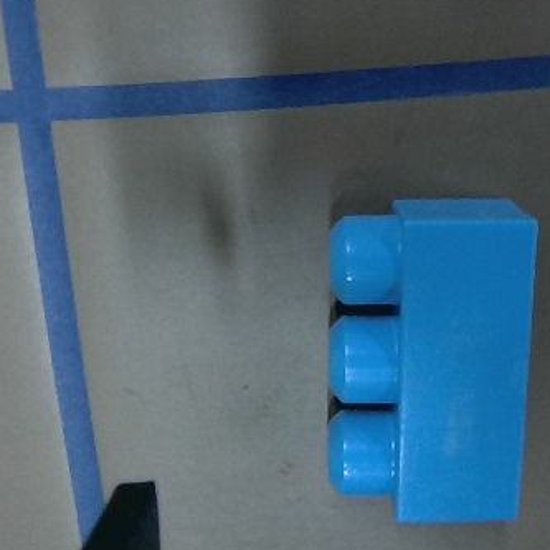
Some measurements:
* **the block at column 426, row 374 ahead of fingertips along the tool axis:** 4 centimetres
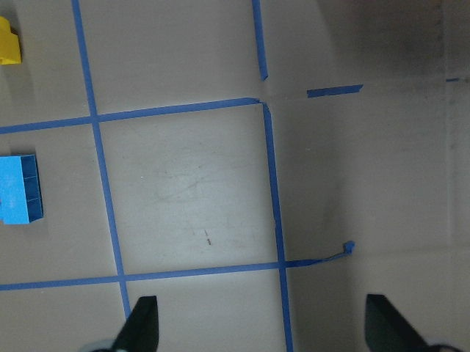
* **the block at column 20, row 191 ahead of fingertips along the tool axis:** 31 centimetres
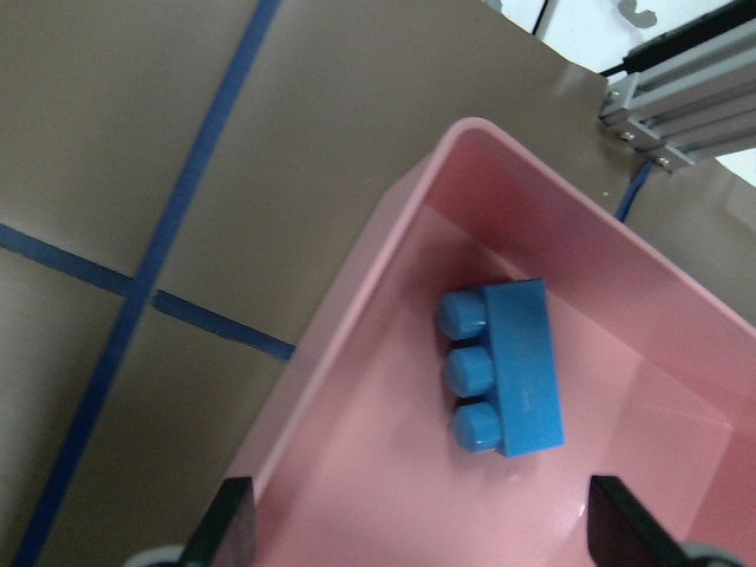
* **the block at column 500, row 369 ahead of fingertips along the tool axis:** 15 centimetres
